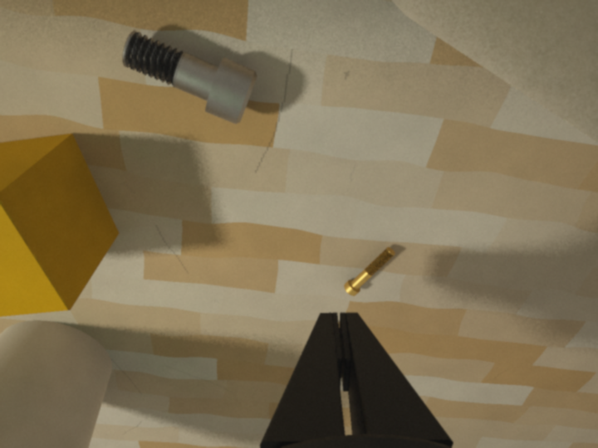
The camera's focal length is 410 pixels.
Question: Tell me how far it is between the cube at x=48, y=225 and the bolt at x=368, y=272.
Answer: 10.6 centimeters

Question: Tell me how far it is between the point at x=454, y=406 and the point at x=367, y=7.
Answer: 19.5 centimeters

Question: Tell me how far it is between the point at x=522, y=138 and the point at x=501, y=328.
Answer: 9.0 centimeters

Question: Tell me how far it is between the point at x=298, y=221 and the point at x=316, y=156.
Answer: 2.6 centimeters

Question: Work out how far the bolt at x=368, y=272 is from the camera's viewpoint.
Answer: 15.4 centimeters

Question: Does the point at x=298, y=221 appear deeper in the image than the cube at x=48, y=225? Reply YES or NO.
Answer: YES

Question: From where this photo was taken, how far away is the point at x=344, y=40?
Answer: 11.3 centimeters

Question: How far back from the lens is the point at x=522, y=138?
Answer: 12.9 centimeters

